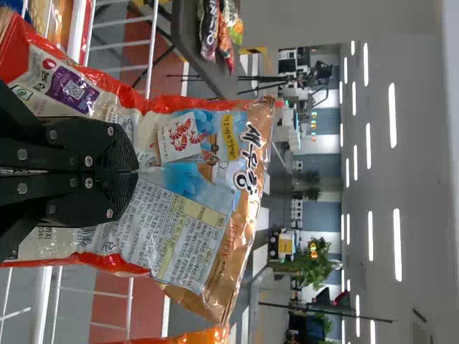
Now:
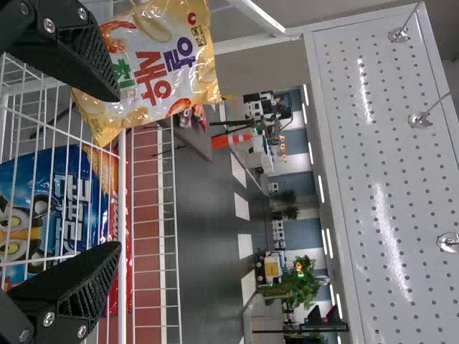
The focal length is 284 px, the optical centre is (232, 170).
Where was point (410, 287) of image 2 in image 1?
out of view
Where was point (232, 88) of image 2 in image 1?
[267, 39]
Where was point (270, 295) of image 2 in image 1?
[280, 271]
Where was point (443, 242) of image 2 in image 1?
out of view
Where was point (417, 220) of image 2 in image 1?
out of view
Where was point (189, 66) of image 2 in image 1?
out of view
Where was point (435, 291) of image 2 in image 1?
out of view
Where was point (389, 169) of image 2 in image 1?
out of view
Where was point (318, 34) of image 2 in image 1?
out of view
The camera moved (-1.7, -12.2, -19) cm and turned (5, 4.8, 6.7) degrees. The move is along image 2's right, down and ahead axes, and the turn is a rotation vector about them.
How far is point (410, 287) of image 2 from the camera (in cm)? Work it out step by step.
Same point in image 1: out of view, so can't triangulate
Depth ≈ 37.2 cm
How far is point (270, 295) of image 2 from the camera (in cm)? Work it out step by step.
Same point in image 1: (280, 271)
Lens distortion: small
With the camera's turn undone = (280, 271) rotated by (-5, -4.8, -6.7) degrees = (270, 293)
Disparity in y = 293 − 295 = -2 px, too small to triangulate
Depth ≈ 628.5 cm
